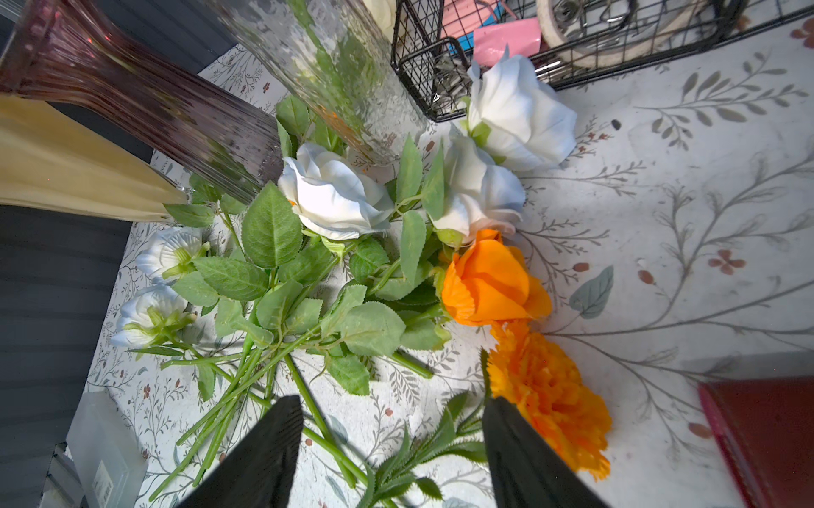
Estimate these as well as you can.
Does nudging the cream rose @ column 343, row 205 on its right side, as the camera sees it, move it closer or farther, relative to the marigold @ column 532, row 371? Farther.
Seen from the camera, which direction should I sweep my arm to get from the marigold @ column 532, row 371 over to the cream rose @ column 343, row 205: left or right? Left.
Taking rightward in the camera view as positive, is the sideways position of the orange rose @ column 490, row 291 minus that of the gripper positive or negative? Positive.
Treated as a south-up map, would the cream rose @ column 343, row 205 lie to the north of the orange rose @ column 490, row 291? No.
